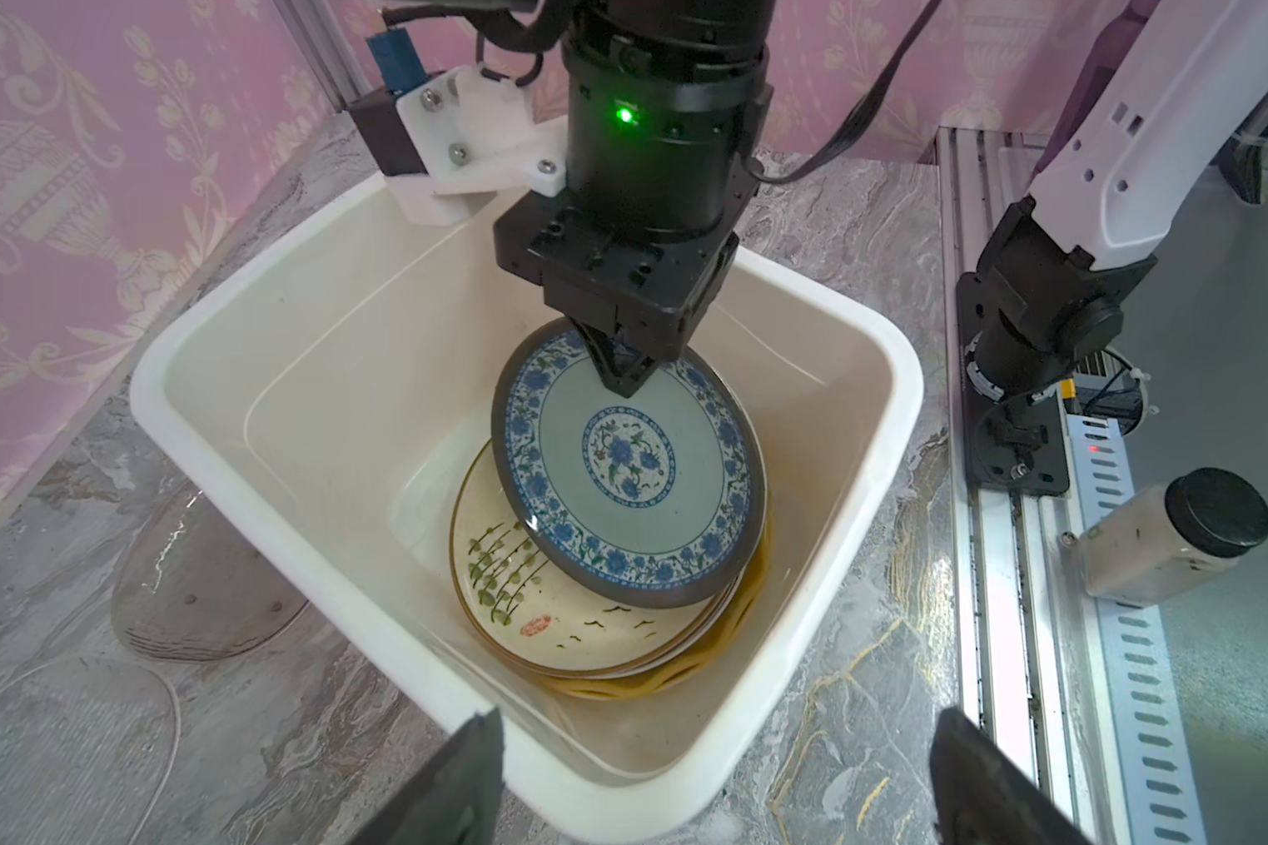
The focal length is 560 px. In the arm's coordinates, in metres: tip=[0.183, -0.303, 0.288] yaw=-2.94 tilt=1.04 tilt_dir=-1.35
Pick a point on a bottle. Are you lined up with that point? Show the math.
Bottle: pixel (1191, 524)
Where the gripper would land if it went straight down: (725, 767)
Error right in the picture ≈ 0.241 m
Error up in the picture ≈ 0.105 m
Picture right, in the arm's axes = (cos(yaw), sin(yaw)) = (cos(-2.94), sin(-2.94)) = (-0.980, -0.200)
Picture up, in the arm's axes = (-sin(yaw), cos(yaw)) = (0.200, -0.980)
Move = error right * picture right + error up * picture up = 0.241 * (-0.980, -0.200) + 0.105 * (0.200, -0.980) = (-0.215, -0.151) m
New position = tip + move = (0.183, -0.303) + (-0.215, -0.151) = (-0.032, -0.454) m
Distance to move = sqrt((-0.215)^2 + (-0.151)^2) = 0.263 m
Lined up (within 0.02 m)? 0.263 >= 0.02, so no
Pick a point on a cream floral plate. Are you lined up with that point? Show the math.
Cream floral plate: pixel (559, 628)
Where the gripper would land if it went straight down: (725, 767)
Error right in the picture ≈ -0.096 m
Error up in the picture ≈ 0.070 m
Picture right, in the arm's axes = (cos(yaw), sin(yaw)) = (cos(-2.94), sin(-2.94)) = (-0.980, -0.200)
Picture up, in the arm's axes = (-sin(yaw), cos(yaw)) = (0.200, -0.980)
Move = error right * picture right + error up * picture up = -0.096 * (-0.980, -0.200) + 0.070 * (0.200, -0.980) = (0.108, -0.049) m
New position = tip + move = (0.183, -0.303) + (0.108, -0.049) = (0.291, -0.352) m
Distance to move = sqrt(0.108^2 + (-0.049)^2) = 0.119 m
Lined up (within 0.02 m)? 0.119 >= 0.02, so no
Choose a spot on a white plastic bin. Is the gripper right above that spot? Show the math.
White plastic bin: pixel (315, 390)
Where the gripper would land if it went straight down: (725, 767)
Error right in the picture ≈ -0.248 m
Error up in the picture ≈ 0.188 m
Picture right, in the arm's axes = (cos(yaw), sin(yaw)) = (cos(-2.94), sin(-2.94)) = (-0.980, -0.200)
Picture up, in the arm's axes = (-sin(yaw), cos(yaw)) = (0.200, -0.980)
Move = error right * picture right + error up * picture up = -0.248 * (-0.980, -0.200) + 0.188 * (0.200, -0.980) = (0.281, -0.135) m
New position = tip + move = (0.183, -0.303) + (0.281, -0.135) = (0.464, -0.438) m
Distance to move = sqrt(0.281^2 + (-0.135)^2) = 0.312 m
Lined up (within 0.02 m)? 0.312 >= 0.02, so no
